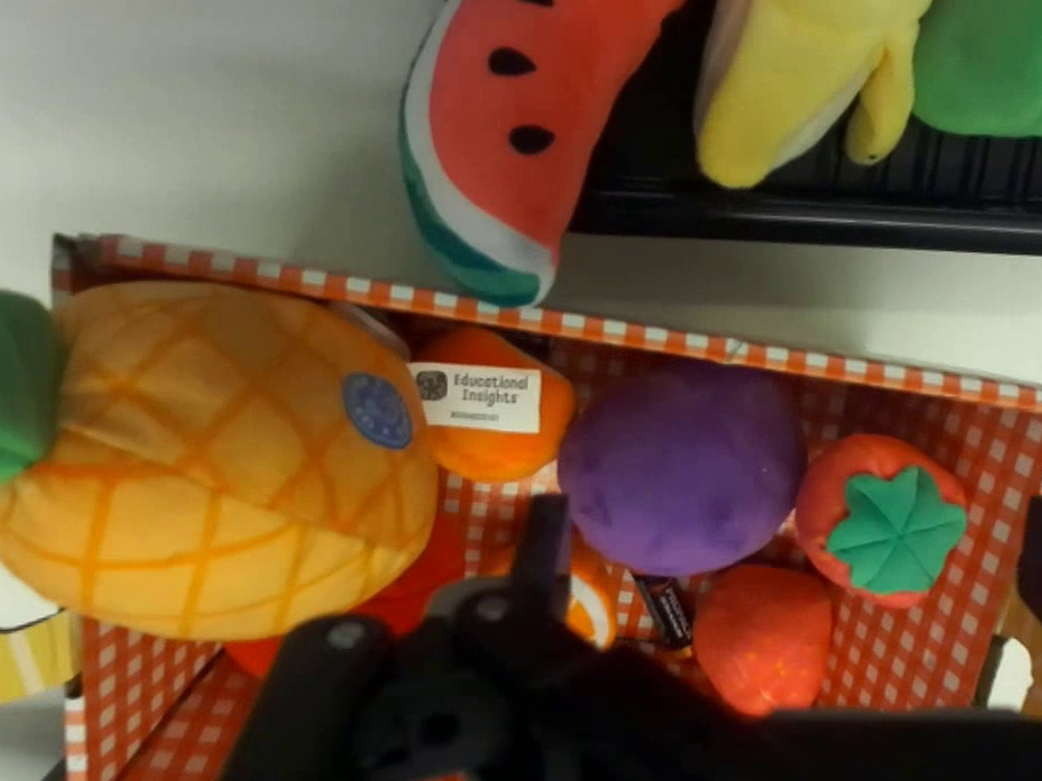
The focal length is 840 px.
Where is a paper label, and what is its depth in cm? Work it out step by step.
Position in the image: (474, 396)
Edges: (473, 429), (477, 366)
Size in pixels = sqrt((477 - 473)^2 + (429 - 366)^2) = 63 px
Real size ≈ 1.9 cm
Distance = focal length * real size / size in pixels = 840 * 1.9 / 63 = 25.3 cm
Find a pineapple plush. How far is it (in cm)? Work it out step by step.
Position in the image: (174, 427)
Edges: (123, 624), (178, 282)
Size in pixels = sqrt((178 - 123)^2 + (624 - 282)^2) = 346 px
Real size ≈ 7.1 cm
Distance = focal length * real size / size in pixels = 840 * 7.1 / 346 = 17.2 cm
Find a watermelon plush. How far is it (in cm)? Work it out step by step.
Position in the image: (526, 64)
Edges: (411, 71), (590, 153)
Size in pixels = sqrt((590 - 411)^2 + (153 - 71)^2) = 197 px
Real size ≈ 4.6 cm
Distance = focal length * real size / size in pixels = 840 * 4.6 / 197 = 19.6 cm
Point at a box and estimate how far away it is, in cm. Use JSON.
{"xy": [159, 702], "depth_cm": 27.2}
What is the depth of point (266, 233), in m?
0.286
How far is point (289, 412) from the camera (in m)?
0.173
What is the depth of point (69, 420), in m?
0.157
